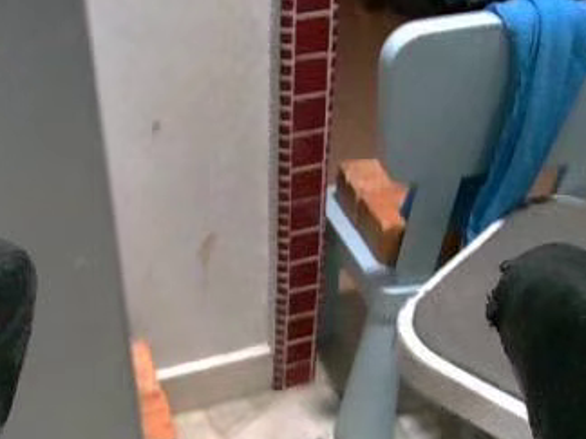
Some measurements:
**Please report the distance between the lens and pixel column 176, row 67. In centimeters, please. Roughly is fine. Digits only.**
89

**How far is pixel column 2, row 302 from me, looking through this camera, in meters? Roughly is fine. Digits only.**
0.08

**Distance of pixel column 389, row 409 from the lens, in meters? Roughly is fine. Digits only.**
1.10

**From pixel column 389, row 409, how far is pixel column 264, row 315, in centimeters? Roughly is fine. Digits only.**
24

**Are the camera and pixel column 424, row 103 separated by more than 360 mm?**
Yes.

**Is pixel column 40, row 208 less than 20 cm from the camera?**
No.

